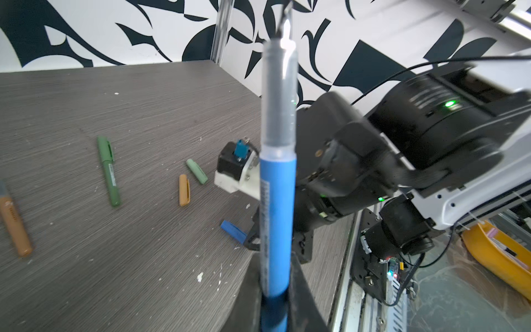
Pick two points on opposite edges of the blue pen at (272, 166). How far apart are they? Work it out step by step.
Physical span ≈ 1.2 cm
Endpoints: (259, 166), (296, 167)
Apparent span = sqrt((296 - 259)^2 + (167 - 166)^2) = 37 px
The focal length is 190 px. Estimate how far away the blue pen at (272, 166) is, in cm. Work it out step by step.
Distance = focal length * physical span / apparent span = 190 * 1.2 / 37 = 6.2 cm
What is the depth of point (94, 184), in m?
0.283
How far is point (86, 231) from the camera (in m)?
0.244
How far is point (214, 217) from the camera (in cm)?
32.6
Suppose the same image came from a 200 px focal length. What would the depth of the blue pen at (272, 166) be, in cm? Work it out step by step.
Distance = focal length * physical span / apparent span = 200 * 1.2 / 37 = 6.5 cm
